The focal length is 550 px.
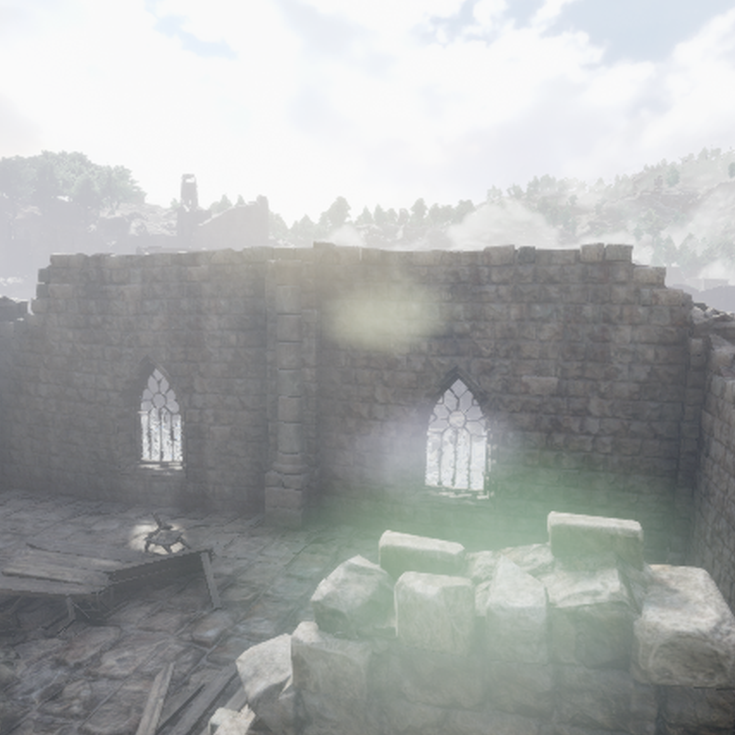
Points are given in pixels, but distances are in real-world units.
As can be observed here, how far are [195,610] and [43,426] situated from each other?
9165 millimetres

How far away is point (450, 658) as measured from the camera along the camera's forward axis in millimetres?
3362

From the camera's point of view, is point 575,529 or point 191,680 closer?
point 575,529

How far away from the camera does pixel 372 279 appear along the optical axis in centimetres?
1318

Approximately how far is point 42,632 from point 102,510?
5929mm

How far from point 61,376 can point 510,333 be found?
12549 millimetres

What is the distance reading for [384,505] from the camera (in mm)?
13747

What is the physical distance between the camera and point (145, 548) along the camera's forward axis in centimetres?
1199

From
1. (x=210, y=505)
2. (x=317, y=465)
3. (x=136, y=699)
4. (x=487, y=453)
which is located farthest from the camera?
(x=210, y=505)

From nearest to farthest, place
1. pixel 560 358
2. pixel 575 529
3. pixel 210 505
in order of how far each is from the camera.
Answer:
pixel 575 529, pixel 560 358, pixel 210 505

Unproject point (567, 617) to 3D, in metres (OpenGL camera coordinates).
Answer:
(1.17, -1.46, -3.12)

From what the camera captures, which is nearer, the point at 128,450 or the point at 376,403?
the point at 376,403

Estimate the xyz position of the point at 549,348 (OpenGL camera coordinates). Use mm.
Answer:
(4136, 422, -12132)

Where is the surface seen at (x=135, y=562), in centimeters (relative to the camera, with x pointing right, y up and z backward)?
(-437, -370, -1079)

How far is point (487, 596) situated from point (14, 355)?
682 inches

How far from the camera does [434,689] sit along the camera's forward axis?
134 inches

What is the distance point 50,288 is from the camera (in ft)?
52.3

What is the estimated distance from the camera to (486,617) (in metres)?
3.20

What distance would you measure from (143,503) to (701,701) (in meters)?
15.5

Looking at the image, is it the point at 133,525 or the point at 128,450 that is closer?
the point at 133,525

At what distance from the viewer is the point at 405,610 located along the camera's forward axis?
131 inches

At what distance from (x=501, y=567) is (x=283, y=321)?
10.4 meters

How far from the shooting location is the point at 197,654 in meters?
9.07
